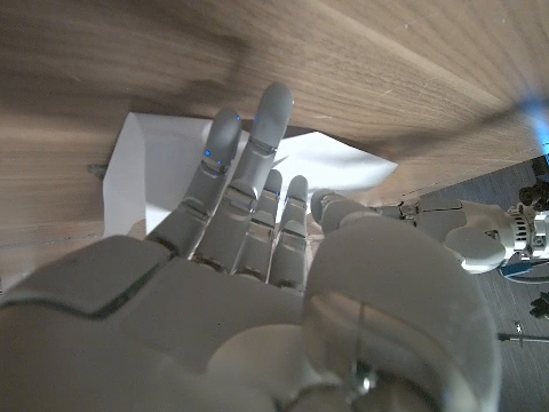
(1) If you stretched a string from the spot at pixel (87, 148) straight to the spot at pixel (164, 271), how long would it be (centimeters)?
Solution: 12.0 centimeters
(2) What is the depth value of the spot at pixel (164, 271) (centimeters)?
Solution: 7.0 centimeters
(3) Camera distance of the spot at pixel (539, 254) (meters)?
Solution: 0.260 meters
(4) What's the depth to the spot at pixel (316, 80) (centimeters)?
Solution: 14.0 centimeters
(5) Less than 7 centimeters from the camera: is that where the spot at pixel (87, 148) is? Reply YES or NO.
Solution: NO
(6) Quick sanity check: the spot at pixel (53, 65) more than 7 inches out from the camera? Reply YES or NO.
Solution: NO
